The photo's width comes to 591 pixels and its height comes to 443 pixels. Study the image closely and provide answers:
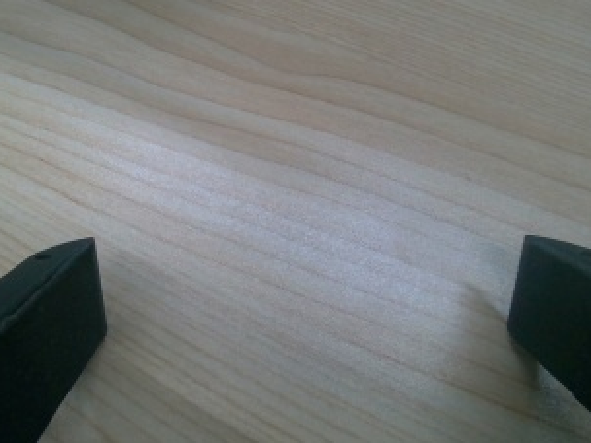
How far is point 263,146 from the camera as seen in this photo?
0.13m

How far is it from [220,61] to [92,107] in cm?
4.6

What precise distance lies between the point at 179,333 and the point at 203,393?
0.050 ft

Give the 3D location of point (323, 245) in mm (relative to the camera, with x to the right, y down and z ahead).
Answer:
(7, 7, 115)

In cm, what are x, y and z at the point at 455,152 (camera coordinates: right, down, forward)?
(4.9, -2.1, 13.2)

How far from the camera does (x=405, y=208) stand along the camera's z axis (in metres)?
0.12

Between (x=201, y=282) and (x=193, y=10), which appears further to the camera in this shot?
(x=193, y=10)

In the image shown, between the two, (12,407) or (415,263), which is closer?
(12,407)

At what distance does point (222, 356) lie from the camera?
0.10 meters

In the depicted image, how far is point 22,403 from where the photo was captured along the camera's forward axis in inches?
2.33

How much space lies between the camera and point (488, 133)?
0.14 metres

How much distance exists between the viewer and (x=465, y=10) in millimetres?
165

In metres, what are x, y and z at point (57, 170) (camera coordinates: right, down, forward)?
(-0.070, -0.015, 0.120)

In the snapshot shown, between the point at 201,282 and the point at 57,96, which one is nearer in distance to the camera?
the point at 201,282

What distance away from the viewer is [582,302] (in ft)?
0.24

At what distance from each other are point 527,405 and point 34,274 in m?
0.11

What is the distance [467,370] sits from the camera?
0.10 meters

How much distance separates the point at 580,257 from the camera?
0.252 feet

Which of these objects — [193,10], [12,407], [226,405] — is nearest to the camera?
[12,407]

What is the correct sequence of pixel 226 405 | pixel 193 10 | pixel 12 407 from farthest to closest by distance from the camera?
1. pixel 193 10
2. pixel 226 405
3. pixel 12 407

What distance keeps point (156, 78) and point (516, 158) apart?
0.384 feet

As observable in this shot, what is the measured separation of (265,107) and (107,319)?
7.9 cm

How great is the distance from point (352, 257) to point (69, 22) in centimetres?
13.3
